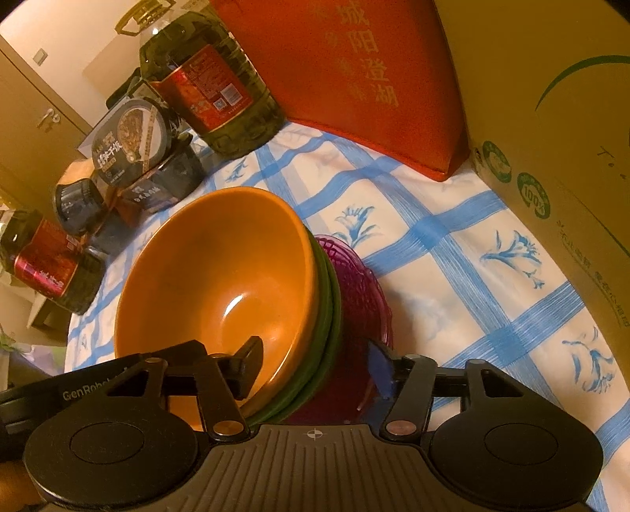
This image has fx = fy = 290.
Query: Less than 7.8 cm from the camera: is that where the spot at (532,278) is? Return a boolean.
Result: false
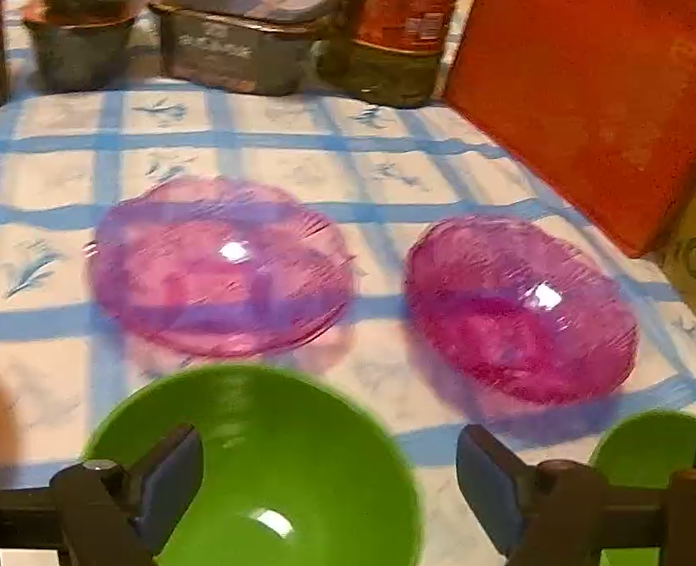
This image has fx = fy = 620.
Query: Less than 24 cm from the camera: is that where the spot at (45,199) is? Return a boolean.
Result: false
